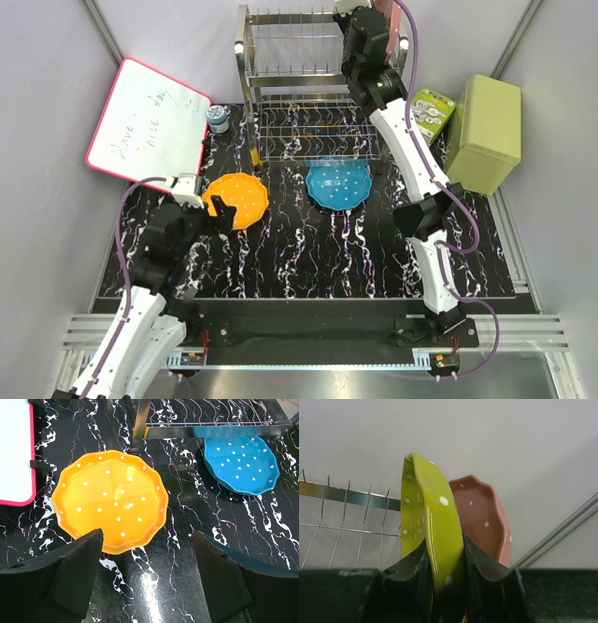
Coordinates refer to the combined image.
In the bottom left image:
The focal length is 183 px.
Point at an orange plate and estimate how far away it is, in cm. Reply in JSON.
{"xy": [109, 506], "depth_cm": 32.2}
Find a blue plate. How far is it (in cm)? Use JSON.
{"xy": [240, 464], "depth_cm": 43.0}
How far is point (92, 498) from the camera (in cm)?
31.9
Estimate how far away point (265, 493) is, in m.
0.428
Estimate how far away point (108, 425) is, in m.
0.398
